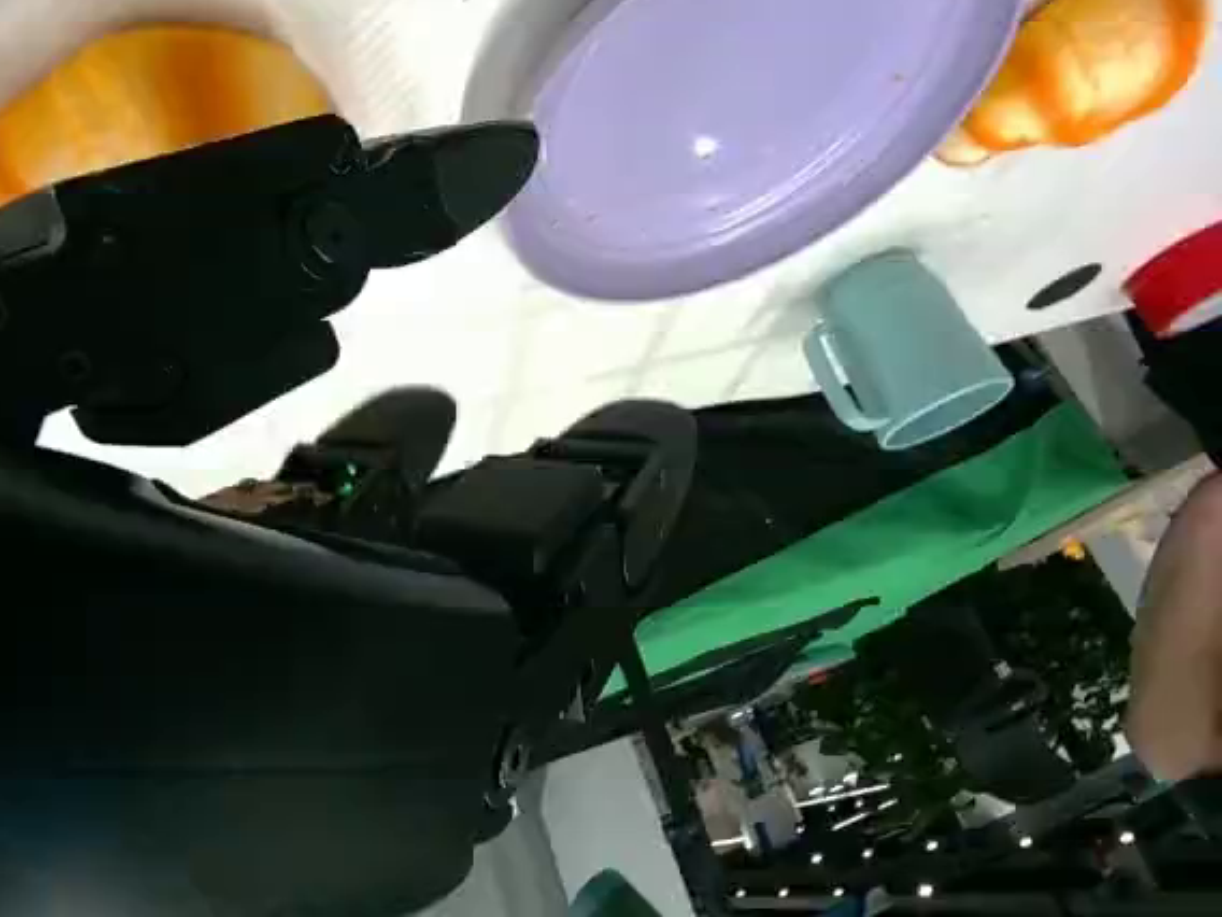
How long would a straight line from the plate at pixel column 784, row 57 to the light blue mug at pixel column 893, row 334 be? around 0.200 metres
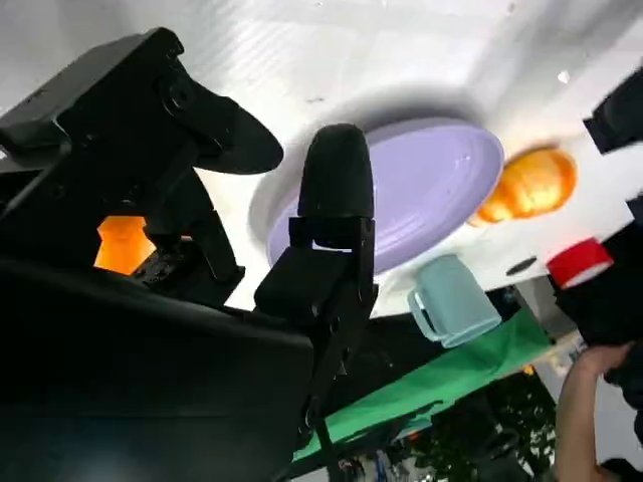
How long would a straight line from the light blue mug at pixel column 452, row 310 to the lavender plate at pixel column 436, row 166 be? around 0.206 metres
